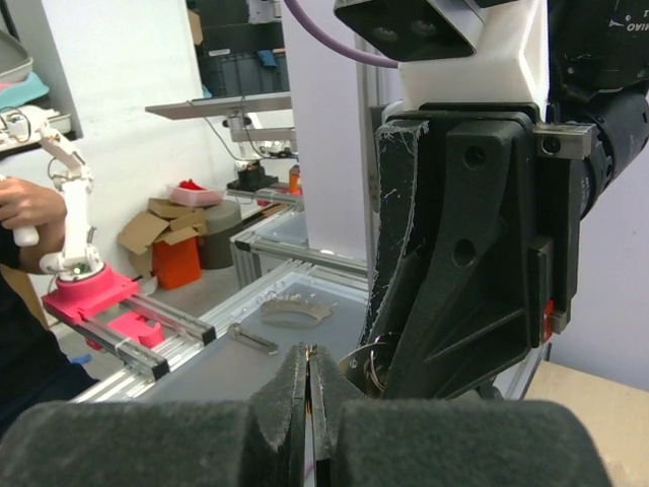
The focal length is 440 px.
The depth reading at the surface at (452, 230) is 15.7 centimeters.
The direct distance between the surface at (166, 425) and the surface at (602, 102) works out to 23.9 centimeters.
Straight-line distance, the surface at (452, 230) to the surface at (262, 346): 67.4 centimeters.
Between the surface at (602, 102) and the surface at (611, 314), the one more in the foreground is the surface at (602, 102).
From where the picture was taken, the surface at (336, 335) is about 79.8 centimeters away.
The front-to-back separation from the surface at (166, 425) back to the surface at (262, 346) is 75.2 centimeters.
